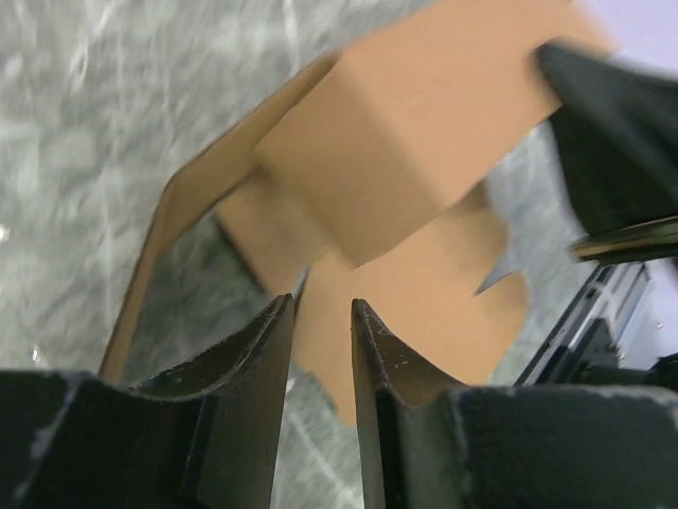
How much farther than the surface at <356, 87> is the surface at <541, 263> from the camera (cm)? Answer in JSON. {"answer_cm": 28}
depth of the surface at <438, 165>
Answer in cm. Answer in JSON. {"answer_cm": 13}
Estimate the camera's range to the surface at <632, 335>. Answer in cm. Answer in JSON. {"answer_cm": 54}
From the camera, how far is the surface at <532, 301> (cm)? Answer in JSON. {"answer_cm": 39}
